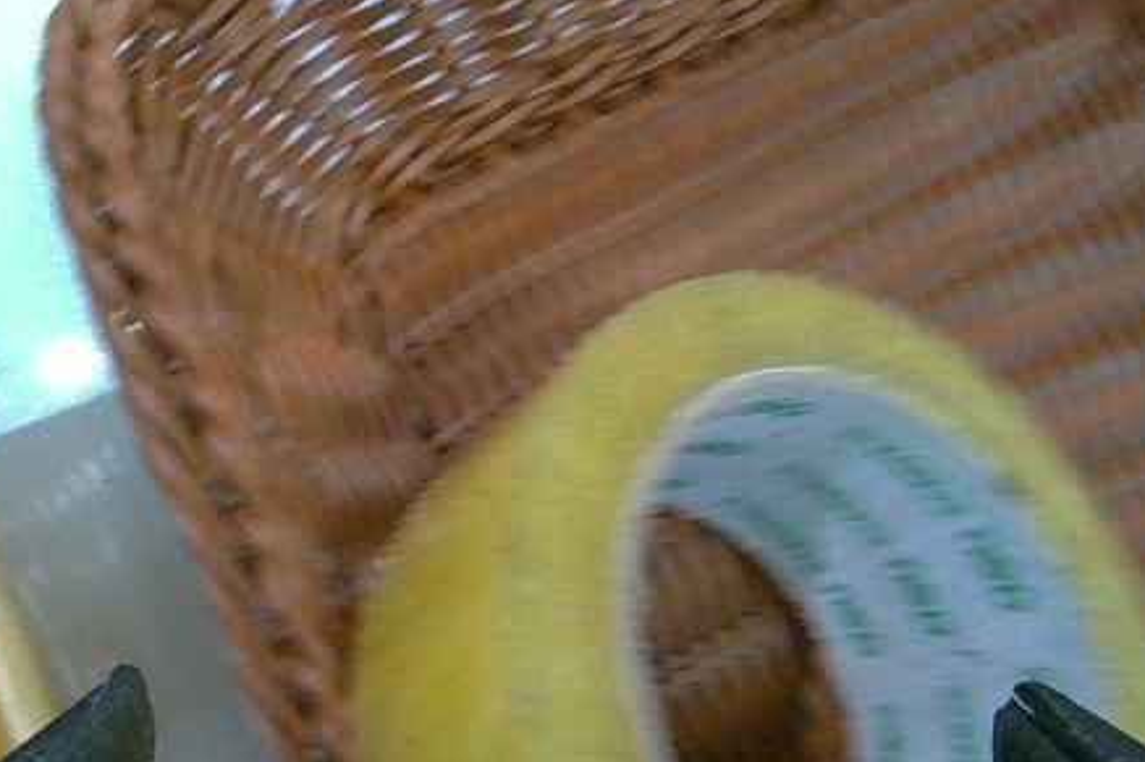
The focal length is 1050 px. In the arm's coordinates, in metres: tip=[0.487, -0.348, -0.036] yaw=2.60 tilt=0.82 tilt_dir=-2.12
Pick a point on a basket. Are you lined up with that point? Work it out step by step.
Basket: pixel (286, 189)
Going straight down, the gripper lands at: (535, 731)
Error right in the picture ≈ -0.046 m
Error up in the picture ≈ 0.113 m
Picture right, in the arm's axes = (cos(yaw), sin(yaw)) = (cos(2.60), sin(2.60)) = (-0.857, 0.516)
Picture up, in the arm's axes = (-sin(yaw), cos(yaw)) = (-0.516, -0.857)
Move = error right · picture right + error up · picture up = -0.046 · (-0.857, 0.516) + 0.113 · (-0.516, -0.857) = (-0.019, -0.121) m
New position = tip + move = (0.487, -0.348) + (-0.019, -0.121) = (0.468, -0.469) m
Length of the move = √((-0.019)² + (-0.121)²) = 0.122 m
Lined up (within 0.02 m)? 0.122 ≥ 0.02, so no
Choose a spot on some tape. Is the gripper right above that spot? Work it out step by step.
Tape: pixel (509, 752)
Going straight down, the gripper lands at: (535, 731)
Error right in the picture ≈ -0.003 m
Error up in the picture ≈ -0.002 m
Picture right, in the arm's axes = (cos(yaw), sin(yaw)) = (cos(2.60), sin(2.60)) = (-0.857, 0.516)
Picture up, in the arm's axes = (-sin(yaw), cos(yaw)) = (-0.516, -0.857)
Move = error right · picture right + error up · picture up = -0.003 · (-0.857, 0.516) + (-0.002) · (-0.516, -0.857) = (0.004, 0.000) m
New position = tip + move = (0.487, -0.348) + (0.004, 0.000) = (0.491, -0.348) m
Length of the move = √(0.004² + 0.000²) = 0.004 m
Lined up (within 0.02 m)? 0.004 < 0.02, so yes
